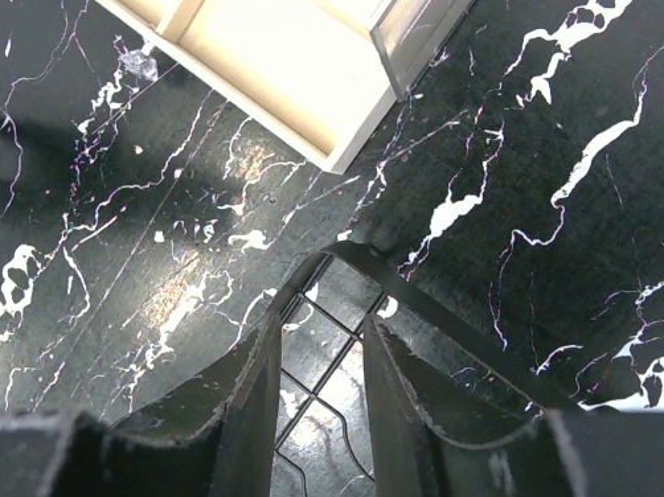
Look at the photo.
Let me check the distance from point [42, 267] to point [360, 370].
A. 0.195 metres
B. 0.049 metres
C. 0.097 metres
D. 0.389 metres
A
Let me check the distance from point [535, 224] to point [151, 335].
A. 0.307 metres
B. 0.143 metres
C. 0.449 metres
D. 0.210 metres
D
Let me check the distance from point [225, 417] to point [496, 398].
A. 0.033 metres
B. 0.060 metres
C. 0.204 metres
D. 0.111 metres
C
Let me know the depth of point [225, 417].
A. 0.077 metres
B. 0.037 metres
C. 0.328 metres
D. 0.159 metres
A
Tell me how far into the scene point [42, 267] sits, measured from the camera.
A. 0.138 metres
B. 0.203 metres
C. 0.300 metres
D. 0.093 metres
C
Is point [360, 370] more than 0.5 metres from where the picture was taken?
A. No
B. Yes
A
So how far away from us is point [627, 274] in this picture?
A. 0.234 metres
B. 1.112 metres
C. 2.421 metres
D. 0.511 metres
A
